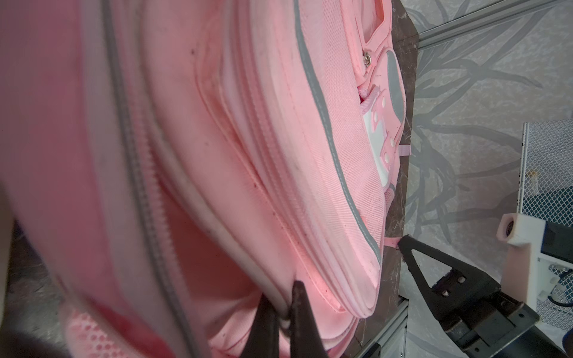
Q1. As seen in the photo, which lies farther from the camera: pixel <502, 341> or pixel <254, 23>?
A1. Pixel <502, 341>.

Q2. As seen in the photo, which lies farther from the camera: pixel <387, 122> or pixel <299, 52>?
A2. Pixel <387, 122>.

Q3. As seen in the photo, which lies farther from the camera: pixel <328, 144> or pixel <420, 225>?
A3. Pixel <420, 225>.

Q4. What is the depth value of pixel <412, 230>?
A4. ~61.2 centimeters.

